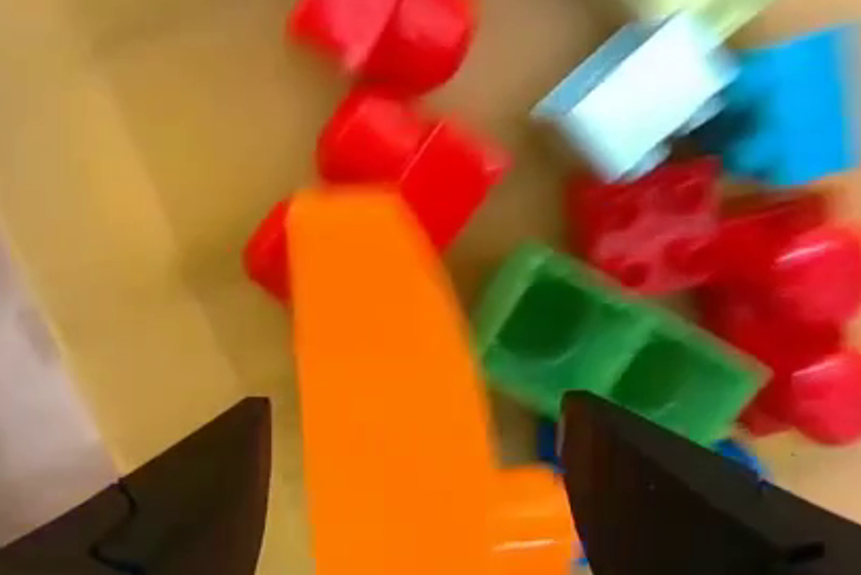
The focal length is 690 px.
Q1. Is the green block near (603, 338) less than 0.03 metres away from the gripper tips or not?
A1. no

